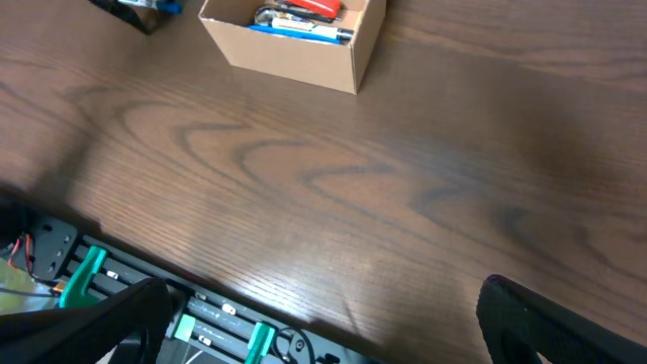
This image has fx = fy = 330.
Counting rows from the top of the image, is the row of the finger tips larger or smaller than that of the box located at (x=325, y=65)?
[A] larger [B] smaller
[A]
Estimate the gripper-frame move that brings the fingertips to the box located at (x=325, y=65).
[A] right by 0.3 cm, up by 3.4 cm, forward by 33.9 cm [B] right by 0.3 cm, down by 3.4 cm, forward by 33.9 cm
[A]
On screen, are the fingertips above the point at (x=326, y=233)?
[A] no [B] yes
[A]
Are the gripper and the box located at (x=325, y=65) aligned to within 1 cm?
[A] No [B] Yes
[A]
